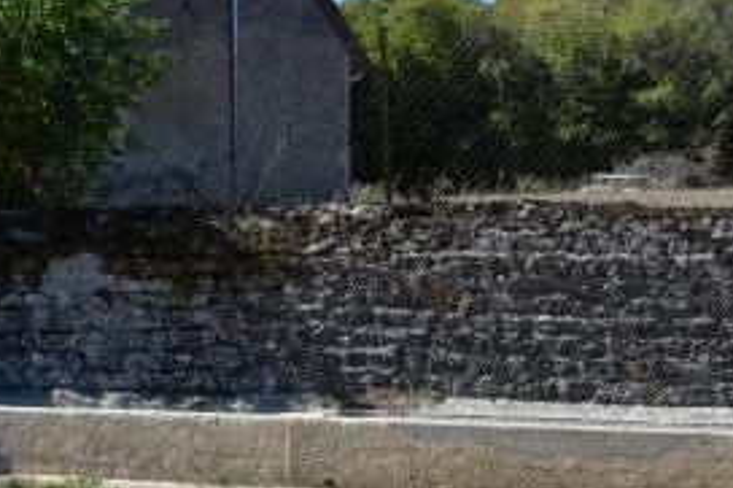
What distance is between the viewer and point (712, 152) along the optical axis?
17433 millimetres

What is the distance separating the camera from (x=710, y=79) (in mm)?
19917

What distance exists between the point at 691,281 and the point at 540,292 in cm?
106

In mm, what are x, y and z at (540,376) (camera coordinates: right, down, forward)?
(1200, 912, 11421)

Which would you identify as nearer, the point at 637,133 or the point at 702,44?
the point at 637,133

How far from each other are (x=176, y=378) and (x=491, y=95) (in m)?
8.03

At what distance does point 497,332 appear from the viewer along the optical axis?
11573 millimetres

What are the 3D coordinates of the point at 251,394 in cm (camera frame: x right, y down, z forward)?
(-84, 112, 1234)

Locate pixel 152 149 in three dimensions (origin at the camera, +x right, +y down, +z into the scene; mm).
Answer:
(-2626, -1153, 20901)

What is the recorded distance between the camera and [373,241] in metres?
12.2

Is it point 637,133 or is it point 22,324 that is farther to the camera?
point 637,133

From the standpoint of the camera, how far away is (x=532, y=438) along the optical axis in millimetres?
10210

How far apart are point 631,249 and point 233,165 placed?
9.64m

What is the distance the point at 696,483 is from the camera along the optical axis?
32.1 ft

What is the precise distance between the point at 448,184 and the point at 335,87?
8508 millimetres

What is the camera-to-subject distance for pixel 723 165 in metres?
17.1

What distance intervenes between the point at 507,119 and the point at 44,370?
772cm

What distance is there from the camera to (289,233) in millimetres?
12470

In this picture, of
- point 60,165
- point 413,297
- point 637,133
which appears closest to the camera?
point 413,297

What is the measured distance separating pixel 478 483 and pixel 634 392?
1457 mm

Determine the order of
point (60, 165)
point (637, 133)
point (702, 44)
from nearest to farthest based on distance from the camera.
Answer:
point (60, 165)
point (637, 133)
point (702, 44)

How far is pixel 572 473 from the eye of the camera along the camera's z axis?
10122 millimetres

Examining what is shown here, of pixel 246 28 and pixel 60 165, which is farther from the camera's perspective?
pixel 246 28
